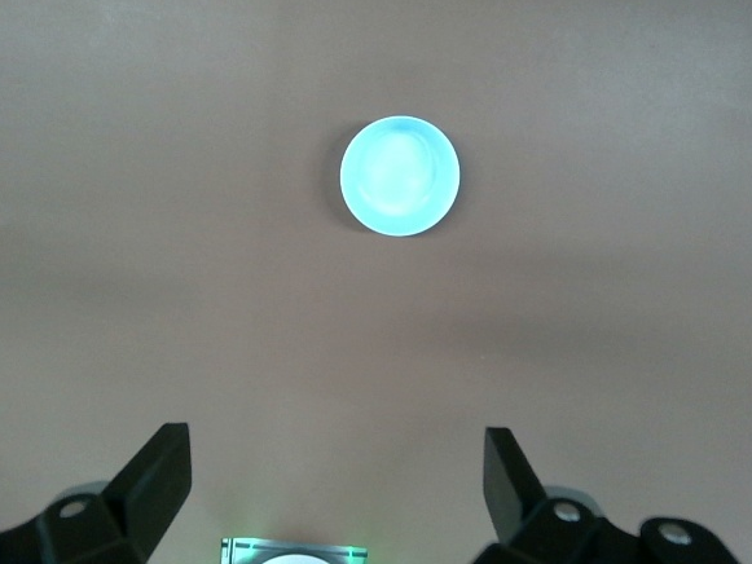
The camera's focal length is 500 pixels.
Question: Would a 4.9 cm slot accommodate the blue bowl at [401, 170] widthwise? (Y/N)
Answer: N

